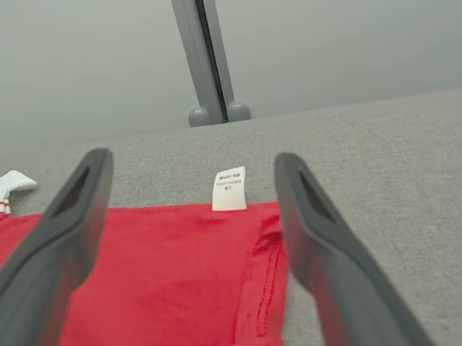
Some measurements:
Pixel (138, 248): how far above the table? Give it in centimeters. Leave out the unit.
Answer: 0.0
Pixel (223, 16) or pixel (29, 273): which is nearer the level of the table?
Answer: pixel (223, 16)
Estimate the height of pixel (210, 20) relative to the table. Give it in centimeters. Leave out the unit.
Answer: 2.8
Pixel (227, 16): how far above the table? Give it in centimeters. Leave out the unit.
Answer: 3.1
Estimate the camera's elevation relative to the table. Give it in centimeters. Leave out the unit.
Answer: 20.3
